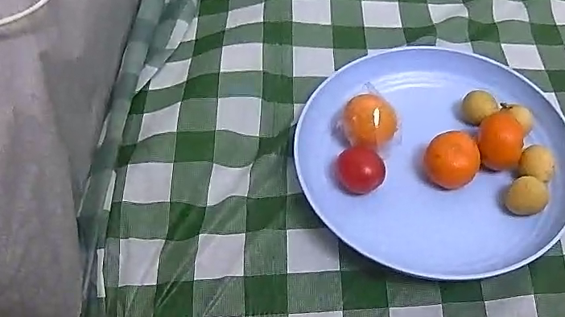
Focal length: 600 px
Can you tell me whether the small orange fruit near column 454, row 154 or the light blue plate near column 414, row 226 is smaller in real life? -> small orange fruit
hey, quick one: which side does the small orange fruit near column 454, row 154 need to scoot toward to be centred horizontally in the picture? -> left
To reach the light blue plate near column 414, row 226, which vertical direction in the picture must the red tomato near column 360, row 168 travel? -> down
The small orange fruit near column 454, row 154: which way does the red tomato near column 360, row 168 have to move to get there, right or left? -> right
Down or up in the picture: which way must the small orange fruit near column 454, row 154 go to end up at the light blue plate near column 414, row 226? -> down
